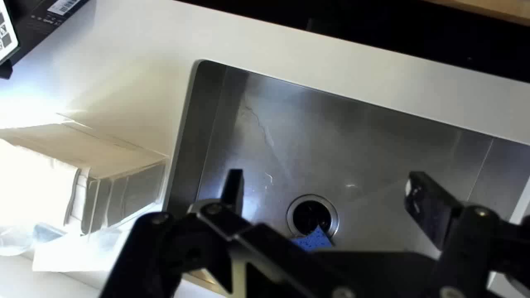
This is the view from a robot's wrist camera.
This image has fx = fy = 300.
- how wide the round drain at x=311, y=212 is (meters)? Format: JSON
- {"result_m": 0.115}
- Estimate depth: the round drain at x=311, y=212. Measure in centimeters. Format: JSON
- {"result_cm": 70.1}
